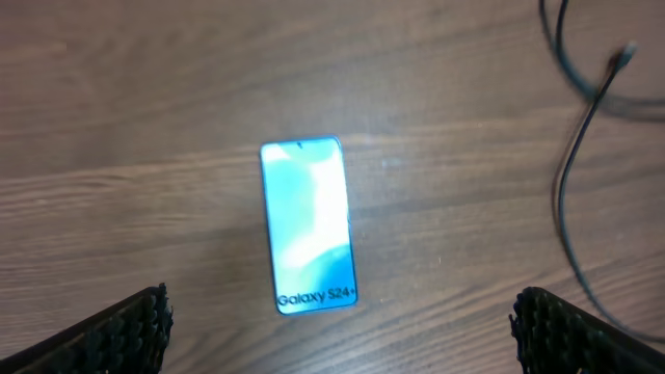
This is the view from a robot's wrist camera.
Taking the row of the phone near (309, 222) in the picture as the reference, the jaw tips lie below it.
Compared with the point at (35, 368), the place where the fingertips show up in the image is higher.
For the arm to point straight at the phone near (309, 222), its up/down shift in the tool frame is 9 cm down.
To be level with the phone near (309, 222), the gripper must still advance 19 cm.
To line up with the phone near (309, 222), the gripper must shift left.
